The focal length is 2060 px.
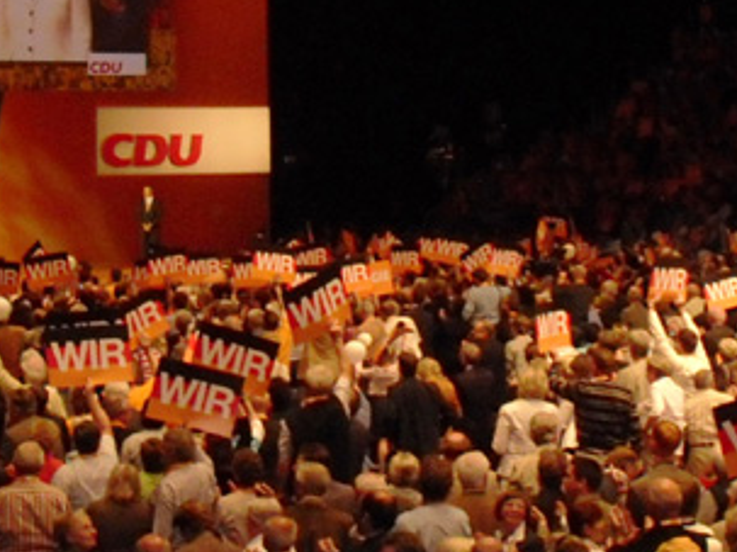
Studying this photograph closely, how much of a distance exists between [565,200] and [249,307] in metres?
14.3

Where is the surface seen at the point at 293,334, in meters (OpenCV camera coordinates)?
(-0.54, 0.42, 14.64)

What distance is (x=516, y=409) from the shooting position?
36.5 ft

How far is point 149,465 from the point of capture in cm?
985

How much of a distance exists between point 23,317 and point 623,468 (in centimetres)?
762

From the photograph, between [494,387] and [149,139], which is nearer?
[494,387]

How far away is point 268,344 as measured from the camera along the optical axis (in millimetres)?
11642

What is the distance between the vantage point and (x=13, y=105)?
2971 centimetres

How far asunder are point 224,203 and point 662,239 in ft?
32.0

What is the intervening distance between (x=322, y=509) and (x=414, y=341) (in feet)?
19.9

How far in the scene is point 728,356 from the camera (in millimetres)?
12987

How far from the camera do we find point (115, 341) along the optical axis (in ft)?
41.3

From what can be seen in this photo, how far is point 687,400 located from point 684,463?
99 cm

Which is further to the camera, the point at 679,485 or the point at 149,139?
the point at 149,139

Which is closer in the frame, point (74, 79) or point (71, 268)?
point (71, 268)

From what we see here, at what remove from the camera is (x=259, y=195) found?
31.4 metres

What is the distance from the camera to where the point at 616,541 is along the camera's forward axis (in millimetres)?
8750

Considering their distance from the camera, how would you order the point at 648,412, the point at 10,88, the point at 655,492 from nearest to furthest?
the point at 655,492 < the point at 648,412 < the point at 10,88

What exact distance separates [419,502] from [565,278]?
9.39 meters

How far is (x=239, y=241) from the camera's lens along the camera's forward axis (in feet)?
102

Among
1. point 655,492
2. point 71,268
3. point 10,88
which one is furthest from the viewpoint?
point 10,88

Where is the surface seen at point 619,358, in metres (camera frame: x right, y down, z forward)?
(1.52, 0.50, 12.51)

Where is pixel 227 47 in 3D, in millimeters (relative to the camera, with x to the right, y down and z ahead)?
(-2108, -3416, 30659)
